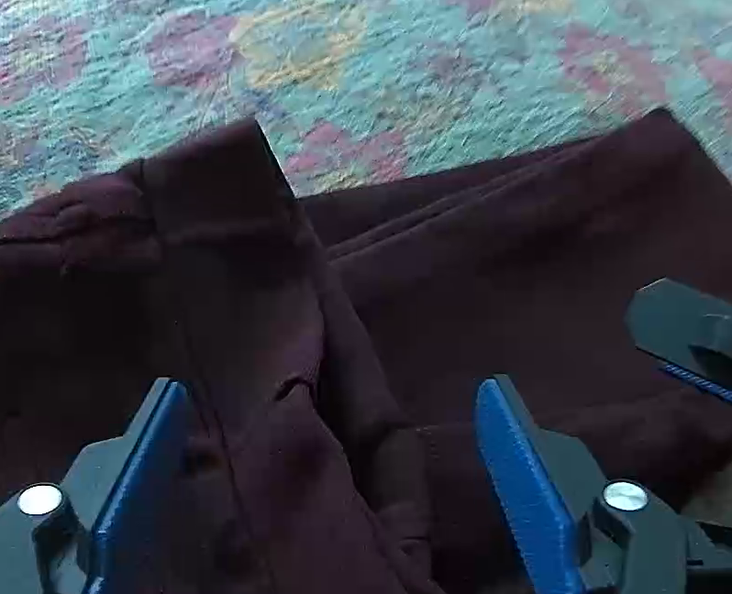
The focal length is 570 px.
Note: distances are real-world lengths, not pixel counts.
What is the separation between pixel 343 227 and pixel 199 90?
10.4 cm

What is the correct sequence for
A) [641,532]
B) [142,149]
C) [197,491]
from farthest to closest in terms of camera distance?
[142,149]
[197,491]
[641,532]

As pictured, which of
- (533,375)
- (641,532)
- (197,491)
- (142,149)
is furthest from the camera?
(142,149)

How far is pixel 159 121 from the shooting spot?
8.96 inches

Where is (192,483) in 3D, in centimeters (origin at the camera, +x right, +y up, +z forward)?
(-4.9, -5.5, 15.1)

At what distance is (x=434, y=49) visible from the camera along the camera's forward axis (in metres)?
0.265

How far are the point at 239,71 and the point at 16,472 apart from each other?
197 mm

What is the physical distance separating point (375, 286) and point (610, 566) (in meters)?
0.140

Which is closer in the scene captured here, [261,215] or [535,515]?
[535,515]

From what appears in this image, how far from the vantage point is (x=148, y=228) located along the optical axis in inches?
6.61

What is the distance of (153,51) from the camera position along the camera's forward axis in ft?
0.810

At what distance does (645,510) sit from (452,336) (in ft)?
0.381

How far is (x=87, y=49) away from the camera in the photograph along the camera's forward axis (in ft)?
0.805

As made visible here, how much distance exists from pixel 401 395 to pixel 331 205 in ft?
0.259

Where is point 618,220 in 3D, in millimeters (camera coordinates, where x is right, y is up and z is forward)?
(106, 30, 217)

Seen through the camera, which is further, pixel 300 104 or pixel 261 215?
pixel 300 104

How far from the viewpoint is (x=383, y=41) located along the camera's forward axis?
26.4cm

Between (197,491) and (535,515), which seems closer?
(535,515)

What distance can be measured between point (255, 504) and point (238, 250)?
78 mm

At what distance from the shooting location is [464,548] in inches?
6.13

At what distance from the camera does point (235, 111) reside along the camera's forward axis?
0.233 meters

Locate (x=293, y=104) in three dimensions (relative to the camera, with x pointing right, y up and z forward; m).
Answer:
(-0.032, 0.085, 0.239)

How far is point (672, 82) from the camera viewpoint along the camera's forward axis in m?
0.282
